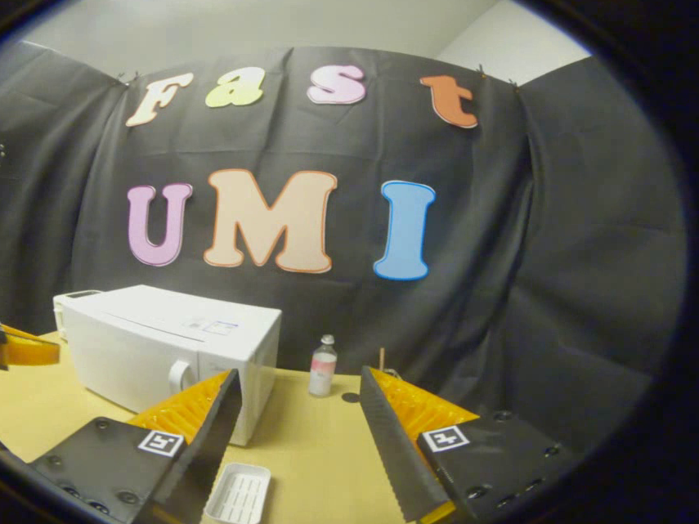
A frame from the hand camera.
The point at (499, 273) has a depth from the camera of 75.8 centimetres.
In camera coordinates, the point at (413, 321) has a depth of 76.4 centimetres.
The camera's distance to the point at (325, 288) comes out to 73.2 centimetres.
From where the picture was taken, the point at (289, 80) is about 69.7 centimetres away.
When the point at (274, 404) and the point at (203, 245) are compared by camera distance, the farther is the point at (203, 245).
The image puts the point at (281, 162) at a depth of 69.5 centimetres.
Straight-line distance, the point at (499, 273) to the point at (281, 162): 77.8 centimetres.
